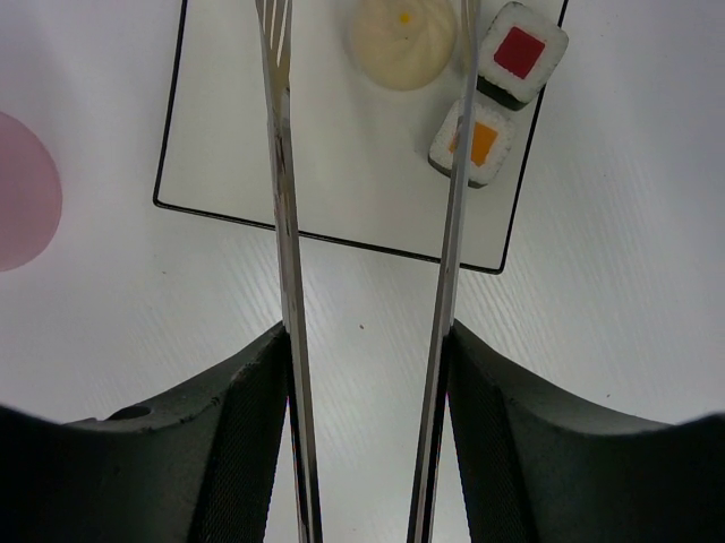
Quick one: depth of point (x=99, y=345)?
29.9 centimetres
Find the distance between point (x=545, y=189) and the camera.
28.4 centimetres
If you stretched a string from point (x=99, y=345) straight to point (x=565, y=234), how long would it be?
32.1 centimetres
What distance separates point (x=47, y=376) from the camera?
30.3 centimetres
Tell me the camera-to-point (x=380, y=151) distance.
27.3 centimetres
